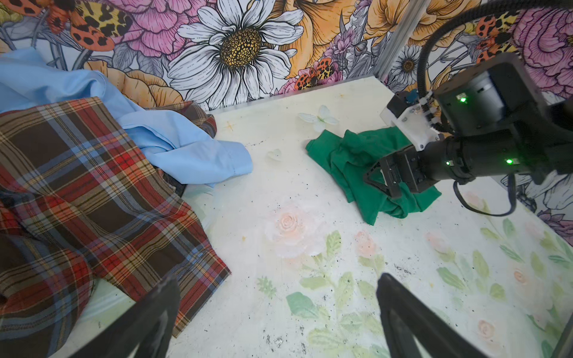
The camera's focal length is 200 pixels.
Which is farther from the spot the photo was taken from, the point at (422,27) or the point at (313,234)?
The farther one is the point at (422,27).

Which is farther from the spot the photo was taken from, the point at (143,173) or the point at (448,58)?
The farther one is the point at (448,58).

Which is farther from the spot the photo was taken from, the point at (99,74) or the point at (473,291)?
The farther one is the point at (473,291).

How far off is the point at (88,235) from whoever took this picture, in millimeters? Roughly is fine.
The point at (88,235) sits about 296 millimetres away.

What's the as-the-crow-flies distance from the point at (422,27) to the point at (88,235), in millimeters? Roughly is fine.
That's roughly 967 millimetres.

